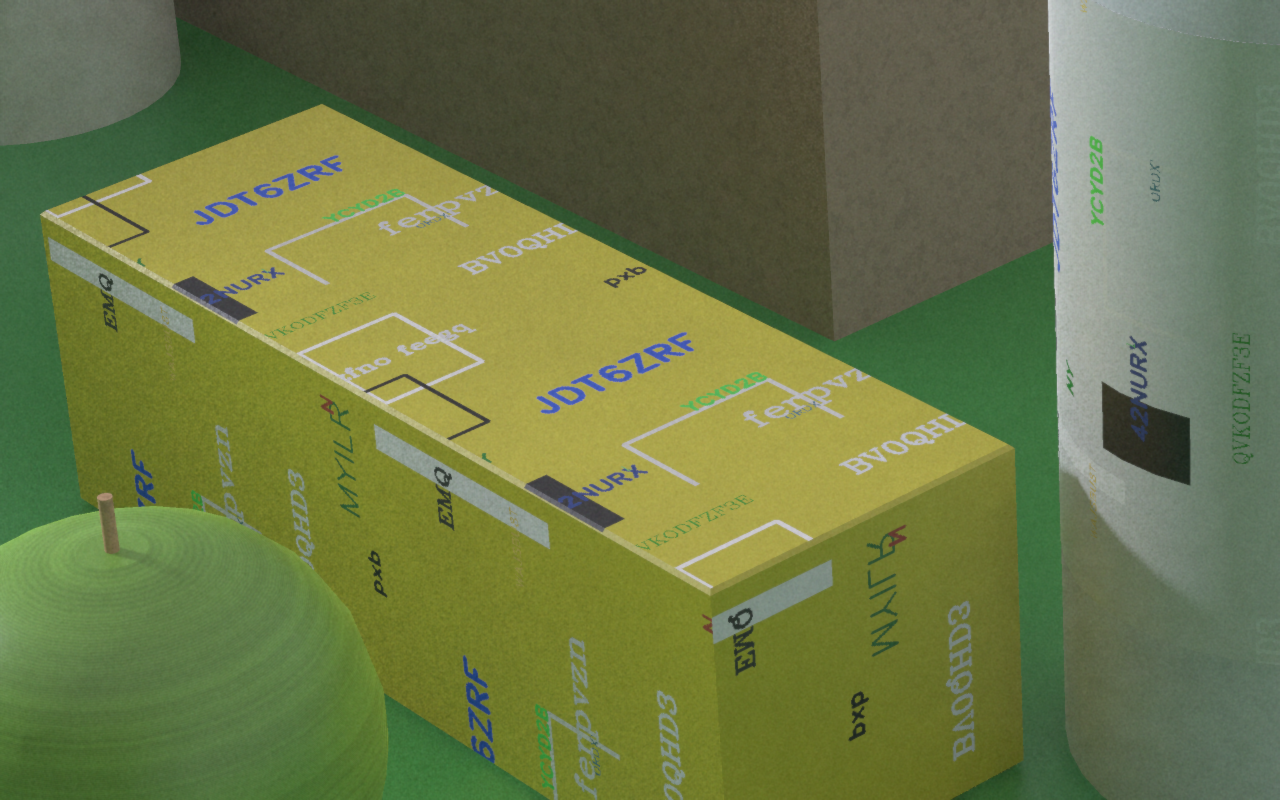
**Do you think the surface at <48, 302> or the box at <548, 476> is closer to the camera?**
From the camera's viewpoint, the closer of the surface at <48, 302> and the box at <548, 476> is the box at <548, 476>.

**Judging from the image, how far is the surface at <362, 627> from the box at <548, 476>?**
The actual distance between the surface at <362, 627> and the box at <548, 476> is close to 7.8 centimetres.

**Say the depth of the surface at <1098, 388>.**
From where the picture was taken, the surface at <1098, 388> is about 75.6 centimetres away.

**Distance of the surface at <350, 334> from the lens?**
Along the camera's viewing axis, the surface at <350, 334> is 82.8 centimetres out.

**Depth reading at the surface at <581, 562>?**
The surface at <581, 562> appears at a camera distance of 76.8 centimetres.

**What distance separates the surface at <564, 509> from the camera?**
From where the picture was taken, the surface at <564, 509> is about 76.7 centimetres away.

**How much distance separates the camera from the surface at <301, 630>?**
The estimated depth of the surface at <301, 630> from the camera is 73.9 centimetres.

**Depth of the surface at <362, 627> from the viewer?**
The surface at <362, 627> lies at roughly 83.9 centimetres from the camera.

